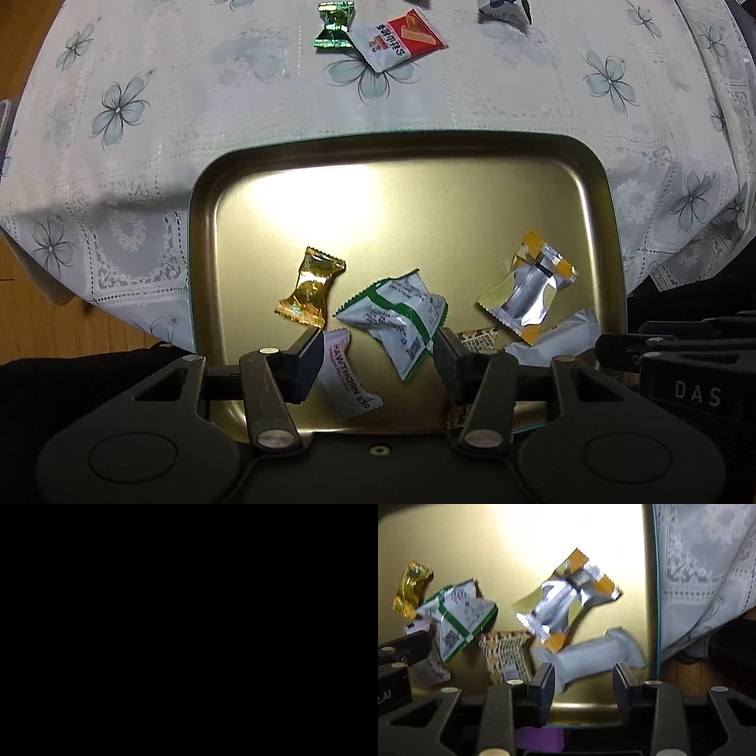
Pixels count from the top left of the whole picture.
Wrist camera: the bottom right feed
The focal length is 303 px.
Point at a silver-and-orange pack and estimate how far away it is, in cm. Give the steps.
Pixel: (567, 602)
Opposite edges: (530, 633), (601, 570)
Span in pixels = √((601 - 530)² + (633 - 570)²) = 95 px
Real span ≈ 7.6 cm
Depth = focal length × real span / span in pixels = 303 × 7.6 / 95 = 24.2 cm
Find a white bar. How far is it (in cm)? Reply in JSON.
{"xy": [598, 655], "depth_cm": 22.5}
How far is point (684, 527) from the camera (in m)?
0.26
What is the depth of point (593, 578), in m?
0.24
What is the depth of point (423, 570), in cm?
26.4
